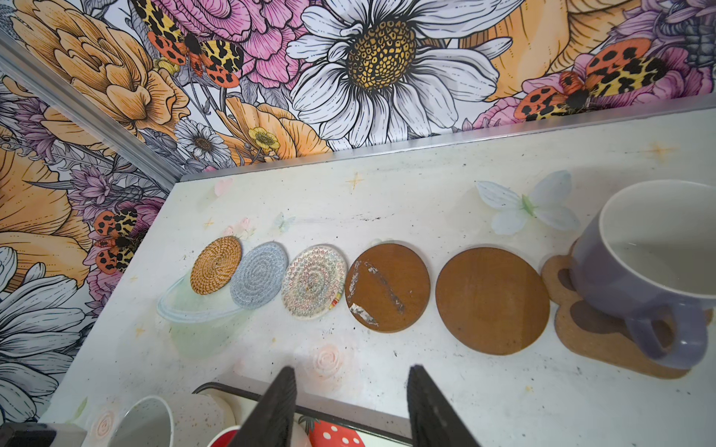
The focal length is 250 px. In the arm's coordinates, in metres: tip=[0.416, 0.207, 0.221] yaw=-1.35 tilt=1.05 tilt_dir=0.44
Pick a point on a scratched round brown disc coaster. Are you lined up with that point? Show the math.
Scratched round brown disc coaster: at (490, 291)
Spot straight below the gripper: (421, 391)
Error right in the picture ≈ 0.090 m
Error up in the picture ≈ 0.086 m
Picture right, in the arm's axes = (cos(yaw), sin(yaw)) = (cos(-1.35), sin(-1.35)) = (0.219, -0.976)
Picture up, in the arm's axes = (-sin(yaw), cos(yaw)) = (0.976, 0.219)
Move = error right · picture right + error up · picture up = 0.090 · (0.219, -0.976) + 0.086 · (0.976, 0.219) = (0.104, -0.069) m
Target = tip + move = (0.416, 0.207) + (0.104, -0.069) = (0.520, 0.138) m
Distance to move = √(0.104² + (-0.069)²) = 0.125 m
Lined up (within 0.02 m)? 0.125 ≥ 0.02, so no
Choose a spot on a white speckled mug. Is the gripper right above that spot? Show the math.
White speckled mug: at (177, 421)
Spot straight below the gripper: (421, 391)
Error right in the picture ≈ -0.224 m
Error up in the picture ≈ -0.021 m
Picture right, in the arm's axes = (cos(yaw), sin(yaw)) = (cos(-1.35), sin(-1.35)) = (0.219, -0.976)
Picture up, in the arm's axes = (-sin(yaw), cos(yaw)) = (0.976, 0.219)
Move = error right · picture right + error up · picture up = -0.224 · (0.219, -0.976) + (-0.021) · (0.976, 0.219) = (-0.070, 0.214) m
Target = tip + move = (0.416, 0.207) + (-0.070, 0.214) = (0.346, 0.421) m
Distance to move = √((-0.070)² + 0.214²) = 0.225 m
Lined up (within 0.02 m)? 0.225 ≥ 0.02, so no
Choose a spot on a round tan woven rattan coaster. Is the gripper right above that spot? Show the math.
Round tan woven rattan coaster: at (217, 261)
Spot straight below the gripper: (421, 391)
Error right in the picture ≈ -0.336 m
Error up in the picture ≈ 0.200 m
Picture right, in the arm's axes = (cos(yaw), sin(yaw)) = (cos(-1.35), sin(-1.35)) = (0.219, -0.976)
Picture up, in the arm's axes = (-sin(yaw), cos(yaw)) = (0.976, 0.219)
Move = error right · picture right + error up · picture up = -0.336 · (0.219, -0.976) + 0.200 · (0.976, 0.219) = (0.122, 0.372) m
Target = tip + move = (0.416, 0.207) + (0.122, 0.372) = (0.538, 0.579) m
Distance to move = √(0.122² + 0.372²) = 0.391 m
Lined up (within 0.02 m)? 0.391 ≥ 0.02, so no
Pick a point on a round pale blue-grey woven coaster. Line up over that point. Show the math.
Round pale blue-grey woven coaster: at (254, 286)
Spot straight below the gripper: (421, 391)
Error right in the picture ≈ -0.239 m
Error up in the picture ≈ 0.141 m
Picture right, in the arm's axes = (cos(yaw), sin(yaw)) = (cos(-1.35), sin(-1.35)) = (0.219, -0.976)
Picture up, in the arm's axes = (-sin(yaw), cos(yaw)) = (0.976, 0.219)
Move = error right · picture right + error up · picture up = -0.239 · (0.219, -0.976) + 0.141 · (0.976, 0.219) = (0.085, 0.264) m
Target = tip + move = (0.416, 0.207) + (0.085, 0.264) = (0.501, 0.471) m
Distance to move = √(0.085² + 0.264²) = 0.277 m
Already lined up (within 0.02 m)? 0.277 ≥ 0.02, so no
